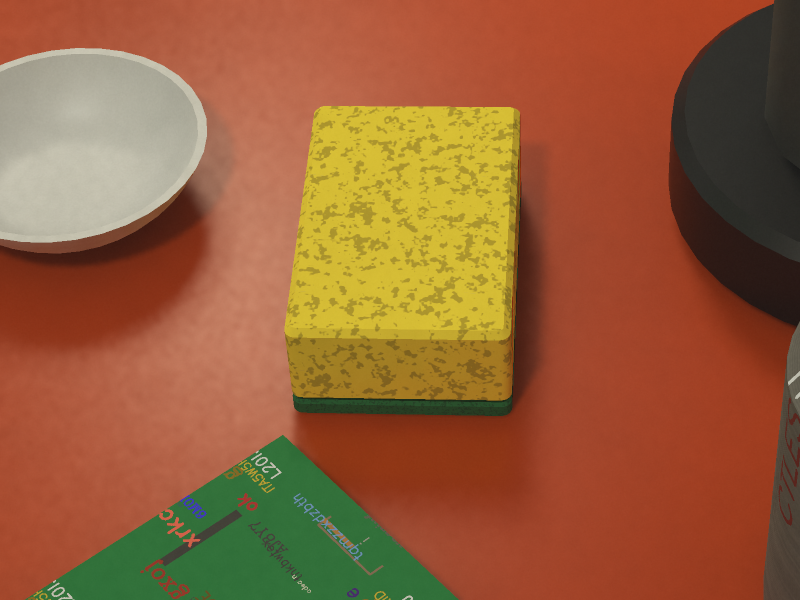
How wide does the hand have to open to take the sponge in centimeters? No need to be exact. Leave out the unit.
7

Based on this photo, what's the distance between the bowl at <91, 147> and the sponge at <407, 262> in centimeters? No need to be exact. Leave out the unit.
15

